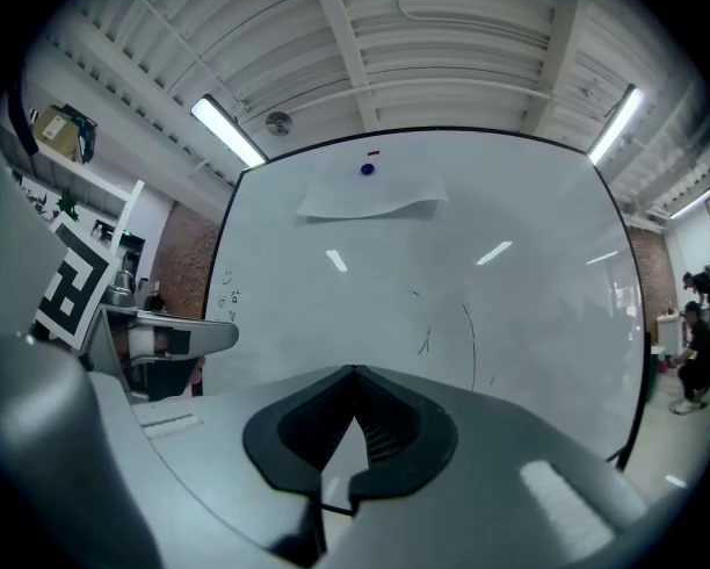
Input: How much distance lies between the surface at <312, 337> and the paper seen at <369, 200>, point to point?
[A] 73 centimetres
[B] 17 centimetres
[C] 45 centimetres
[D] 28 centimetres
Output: D
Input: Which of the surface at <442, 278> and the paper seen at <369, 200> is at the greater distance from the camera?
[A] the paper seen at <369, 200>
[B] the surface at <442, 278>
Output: A
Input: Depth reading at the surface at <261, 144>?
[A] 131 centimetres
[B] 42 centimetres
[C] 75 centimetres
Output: A
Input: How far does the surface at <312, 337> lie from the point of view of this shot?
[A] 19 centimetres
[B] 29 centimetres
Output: B
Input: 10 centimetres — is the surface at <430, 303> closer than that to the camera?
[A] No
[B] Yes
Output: A
